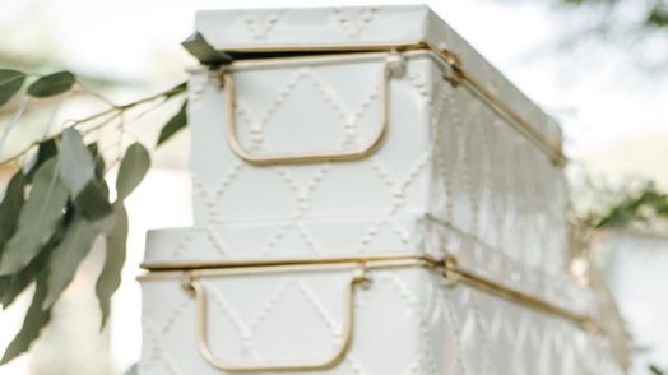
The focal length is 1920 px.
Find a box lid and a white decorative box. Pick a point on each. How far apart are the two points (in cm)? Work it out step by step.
Box lid: pixel (371, 251), depth ≈ 133.9 cm
White decorative box: pixel (353, 346), depth ≈ 134.7 cm
Gap across the image ≈ 6.7 cm
Depth gap = 134.7 − 133.9 = 0.8 cm
Straight-line distance = √(gap across the image² + depth gap²) = √(6.7² + 0.8²) = 6.7 cm
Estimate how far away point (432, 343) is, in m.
1.339
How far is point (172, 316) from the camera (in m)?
1.392
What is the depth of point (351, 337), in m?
1.345
